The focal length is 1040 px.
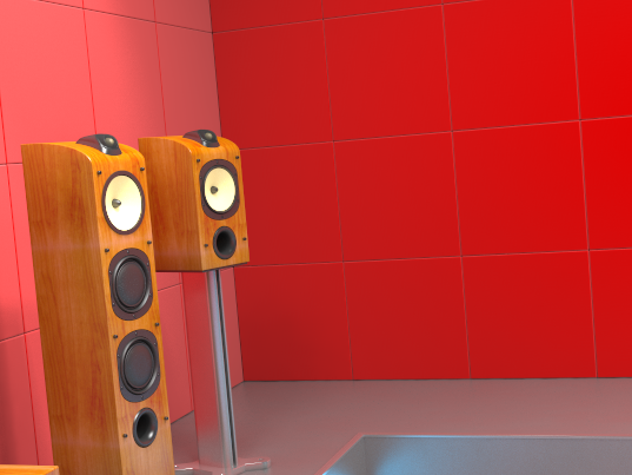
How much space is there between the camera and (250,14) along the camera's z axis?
436 cm

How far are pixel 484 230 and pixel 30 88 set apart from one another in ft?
6.06

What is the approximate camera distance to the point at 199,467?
325 cm

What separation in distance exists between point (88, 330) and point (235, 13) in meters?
2.13

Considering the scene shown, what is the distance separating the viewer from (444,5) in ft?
13.4

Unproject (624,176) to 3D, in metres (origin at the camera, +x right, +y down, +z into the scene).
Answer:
(1.17, -0.23, 3.92)

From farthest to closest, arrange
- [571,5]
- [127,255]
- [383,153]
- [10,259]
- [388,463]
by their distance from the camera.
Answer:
1. [383,153]
2. [571,5]
3. [388,463]
4. [10,259]
5. [127,255]

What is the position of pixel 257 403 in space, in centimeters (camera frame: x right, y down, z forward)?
(-23, 65, 412)

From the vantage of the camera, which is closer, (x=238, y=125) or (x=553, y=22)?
(x=553, y=22)

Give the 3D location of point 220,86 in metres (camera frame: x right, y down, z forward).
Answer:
(-0.40, -0.64, 4.44)

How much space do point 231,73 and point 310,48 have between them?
14.5 inches

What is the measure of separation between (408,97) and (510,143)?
0.45m

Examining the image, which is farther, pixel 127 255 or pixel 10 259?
pixel 10 259

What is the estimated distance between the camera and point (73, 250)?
8.56ft

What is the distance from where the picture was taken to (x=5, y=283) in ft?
9.94

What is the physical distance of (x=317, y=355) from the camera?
4421 mm

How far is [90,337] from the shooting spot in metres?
2.61

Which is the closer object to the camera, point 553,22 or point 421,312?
point 553,22

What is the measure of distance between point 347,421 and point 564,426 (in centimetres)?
77

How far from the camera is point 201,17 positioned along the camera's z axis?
14.2ft

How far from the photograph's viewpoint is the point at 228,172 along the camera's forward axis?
10.4 feet

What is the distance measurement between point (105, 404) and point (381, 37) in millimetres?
2137

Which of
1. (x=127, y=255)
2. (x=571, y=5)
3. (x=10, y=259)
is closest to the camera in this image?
(x=127, y=255)
